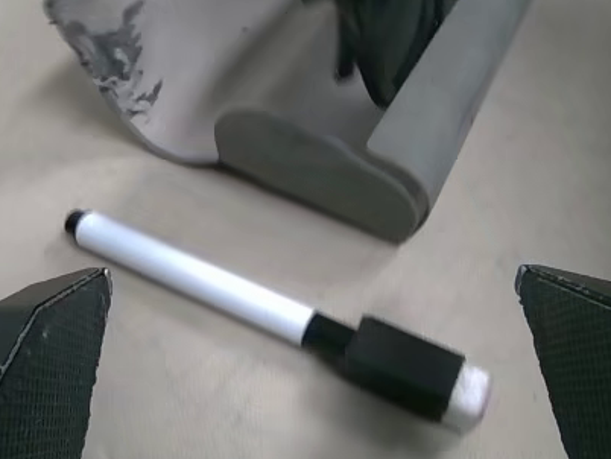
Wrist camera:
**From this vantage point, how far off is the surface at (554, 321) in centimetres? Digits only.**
9.5

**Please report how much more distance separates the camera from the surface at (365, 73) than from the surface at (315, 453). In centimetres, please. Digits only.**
5.1

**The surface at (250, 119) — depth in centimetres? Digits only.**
14.9

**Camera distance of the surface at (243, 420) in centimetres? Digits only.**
13.3

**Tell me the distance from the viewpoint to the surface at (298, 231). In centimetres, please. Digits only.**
16.2

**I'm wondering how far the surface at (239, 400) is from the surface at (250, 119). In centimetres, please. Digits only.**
6.8

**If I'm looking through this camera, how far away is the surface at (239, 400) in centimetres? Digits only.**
13.6

